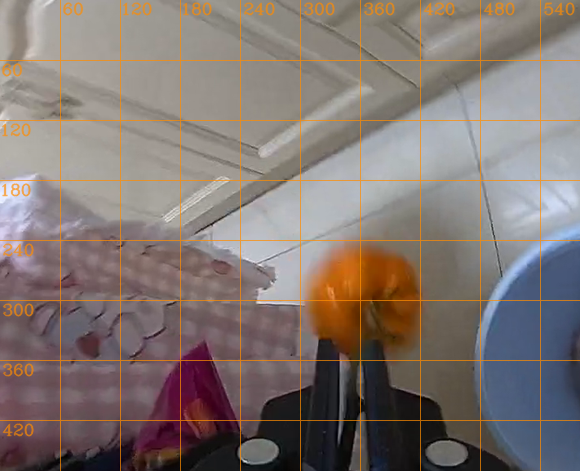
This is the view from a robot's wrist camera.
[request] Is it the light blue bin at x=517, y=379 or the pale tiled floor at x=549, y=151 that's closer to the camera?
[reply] the light blue bin
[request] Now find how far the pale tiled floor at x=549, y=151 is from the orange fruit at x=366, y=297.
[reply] 70.5cm
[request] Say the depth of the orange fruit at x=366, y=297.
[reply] 12.9cm
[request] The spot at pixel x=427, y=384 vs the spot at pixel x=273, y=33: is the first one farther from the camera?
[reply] yes
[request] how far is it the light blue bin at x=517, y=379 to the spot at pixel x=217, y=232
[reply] 99.3cm
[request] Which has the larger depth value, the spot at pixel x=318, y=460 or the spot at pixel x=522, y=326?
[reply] the spot at pixel x=522, y=326
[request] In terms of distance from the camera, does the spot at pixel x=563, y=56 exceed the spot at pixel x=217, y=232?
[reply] no
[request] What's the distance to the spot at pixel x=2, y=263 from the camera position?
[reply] 44.8cm
